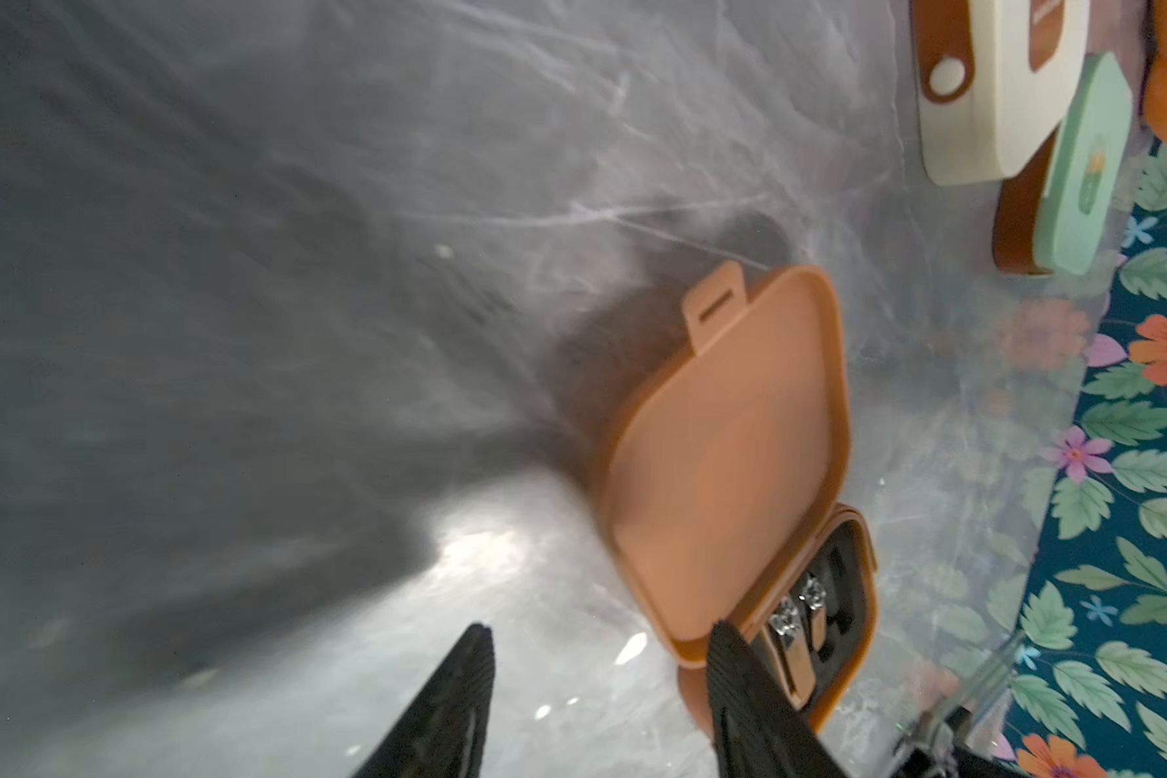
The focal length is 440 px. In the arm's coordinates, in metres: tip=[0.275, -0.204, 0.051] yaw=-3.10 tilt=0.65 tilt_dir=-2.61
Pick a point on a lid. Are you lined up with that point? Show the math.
Lid: at (728, 462)
Going straight down, the gripper lands at: (535, 562)
Error right in the picture ≈ 0.068 m
Error up in the picture ≈ 0.018 m
Picture right, in the arm's axes = (cos(yaw), sin(yaw)) = (cos(-3.10), sin(-3.10)) = (-0.999, -0.042)
Picture up, in the arm's axes = (-sin(yaw), cos(yaw)) = (0.042, -0.999)
Move = error right × picture right + error up × picture up = 0.068 × (-0.999, -0.042) + 0.018 × (0.042, -0.999) = (-0.067, -0.021) m
Target = tip + move = (0.275, -0.204) + (-0.067, -0.021) = (0.208, -0.225) m
Length of the move = √((-0.067)² + (-0.021)²) = 0.070 m
Lined up (within 0.02 m)? 0.070 ≥ 0.02, so no
